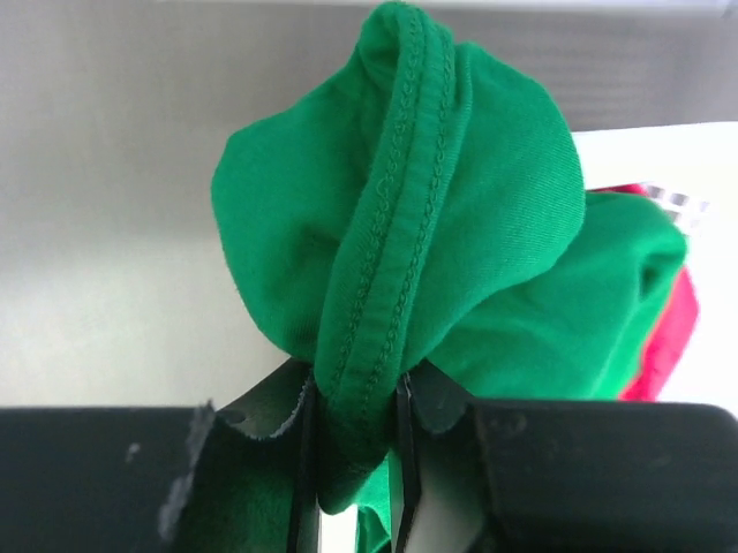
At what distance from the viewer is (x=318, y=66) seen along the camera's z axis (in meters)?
0.183

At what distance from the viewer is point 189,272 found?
0.658 feet

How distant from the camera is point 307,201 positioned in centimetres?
11.3

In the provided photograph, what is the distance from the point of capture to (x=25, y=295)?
0.571 feet

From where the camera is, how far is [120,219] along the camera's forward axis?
17.6 centimetres

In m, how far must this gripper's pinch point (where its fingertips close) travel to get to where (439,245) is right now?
0.054

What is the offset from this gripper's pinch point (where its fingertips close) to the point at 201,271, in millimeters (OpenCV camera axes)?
(-72, -22, 53)

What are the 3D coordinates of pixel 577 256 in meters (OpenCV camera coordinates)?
(0.081, -0.009, 0.177)

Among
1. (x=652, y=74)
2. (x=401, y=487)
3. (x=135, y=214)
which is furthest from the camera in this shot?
(x=652, y=74)

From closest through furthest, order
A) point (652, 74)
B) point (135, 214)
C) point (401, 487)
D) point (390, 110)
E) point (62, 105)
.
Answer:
1. point (401, 487)
2. point (390, 110)
3. point (62, 105)
4. point (135, 214)
5. point (652, 74)

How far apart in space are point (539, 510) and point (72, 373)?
0.729ft

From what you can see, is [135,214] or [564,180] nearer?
[564,180]

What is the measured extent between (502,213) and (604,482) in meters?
0.088

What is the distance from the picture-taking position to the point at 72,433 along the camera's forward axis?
3.2 cm

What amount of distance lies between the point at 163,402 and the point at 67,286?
79 mm

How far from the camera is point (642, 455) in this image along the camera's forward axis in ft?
0.104

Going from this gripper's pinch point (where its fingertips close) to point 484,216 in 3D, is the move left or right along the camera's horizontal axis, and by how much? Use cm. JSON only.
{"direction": "right", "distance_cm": 3.1}

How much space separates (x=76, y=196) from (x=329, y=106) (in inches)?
4.23

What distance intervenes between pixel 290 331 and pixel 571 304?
0.114 meters

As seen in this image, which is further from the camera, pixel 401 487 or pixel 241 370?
pixel 241 370

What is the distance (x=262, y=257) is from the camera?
111mm

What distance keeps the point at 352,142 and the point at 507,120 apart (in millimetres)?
41

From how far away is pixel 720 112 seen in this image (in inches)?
12.68

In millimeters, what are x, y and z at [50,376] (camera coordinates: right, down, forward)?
(-139, 42, 194)

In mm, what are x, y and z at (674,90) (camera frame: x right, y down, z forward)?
(196, -122, 289)

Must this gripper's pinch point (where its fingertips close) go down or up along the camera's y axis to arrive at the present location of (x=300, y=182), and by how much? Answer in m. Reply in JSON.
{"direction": "up", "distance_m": 0.042}

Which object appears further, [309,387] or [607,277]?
[607,277]
